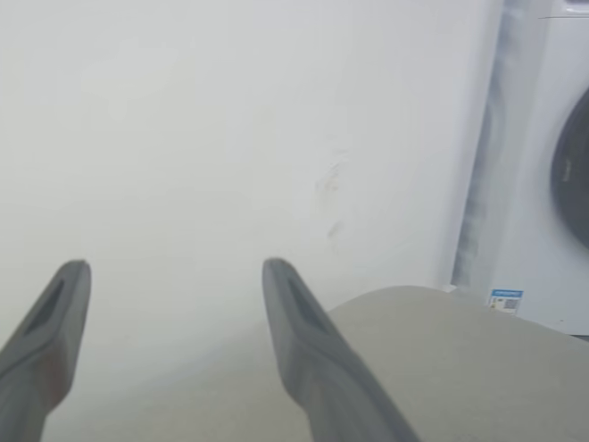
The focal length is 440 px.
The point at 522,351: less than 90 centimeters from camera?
yes
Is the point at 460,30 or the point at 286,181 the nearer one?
the point at 286,181
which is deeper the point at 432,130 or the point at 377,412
the point at 432,130
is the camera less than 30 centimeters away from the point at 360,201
no
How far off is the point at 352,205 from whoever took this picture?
75.8 centimeters
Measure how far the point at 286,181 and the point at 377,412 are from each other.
58.8 centimeters
